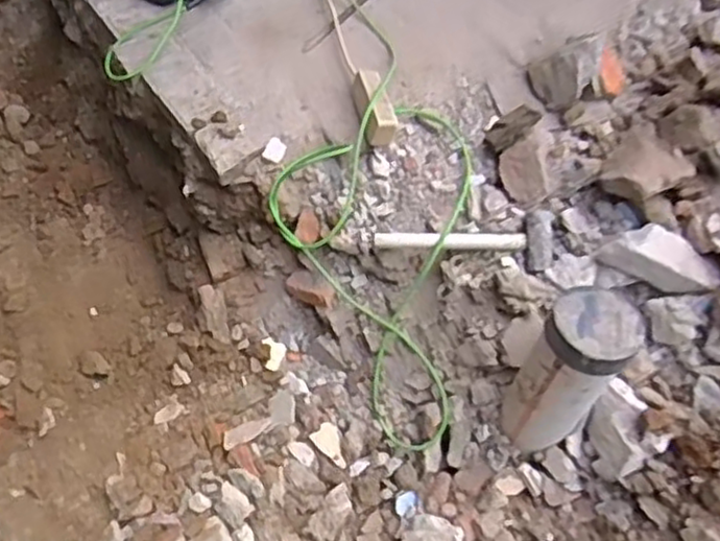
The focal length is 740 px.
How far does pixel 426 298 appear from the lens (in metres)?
1.360

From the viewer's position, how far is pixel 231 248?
4.909 feet

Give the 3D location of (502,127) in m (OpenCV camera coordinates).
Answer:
(0.260, -0.268, 1.416)

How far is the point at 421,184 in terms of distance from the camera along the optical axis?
1.383 metres

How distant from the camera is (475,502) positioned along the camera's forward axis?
134.5cm

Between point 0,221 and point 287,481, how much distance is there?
0.924 m

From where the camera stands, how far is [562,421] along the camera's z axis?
51.06 inches

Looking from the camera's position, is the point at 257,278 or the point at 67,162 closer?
the point at 257,278

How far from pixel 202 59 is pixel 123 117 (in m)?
0.241

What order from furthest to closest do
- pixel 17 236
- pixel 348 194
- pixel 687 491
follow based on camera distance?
pixel 17 236 → pixel 348 194 → pixel 687 491

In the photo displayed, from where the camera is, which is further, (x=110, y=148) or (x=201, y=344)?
(x=110, y=148)

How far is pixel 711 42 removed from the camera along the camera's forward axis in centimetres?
158.3

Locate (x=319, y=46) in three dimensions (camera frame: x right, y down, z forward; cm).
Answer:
(-8.5, -47.0, 152.3)

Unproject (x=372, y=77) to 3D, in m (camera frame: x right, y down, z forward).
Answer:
(0.021, -0.371, 1.412)

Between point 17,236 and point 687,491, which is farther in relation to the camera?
point 17,236

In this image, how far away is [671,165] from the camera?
127.8 centimetres

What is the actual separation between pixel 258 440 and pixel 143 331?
0.344 meters

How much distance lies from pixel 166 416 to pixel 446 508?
0.547 m

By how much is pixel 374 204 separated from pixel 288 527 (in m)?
0.599

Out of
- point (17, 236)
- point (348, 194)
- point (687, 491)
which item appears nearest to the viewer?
point (687, 491)

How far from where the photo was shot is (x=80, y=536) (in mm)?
1348

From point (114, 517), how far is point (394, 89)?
991 mm

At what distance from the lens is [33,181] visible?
5.534ft
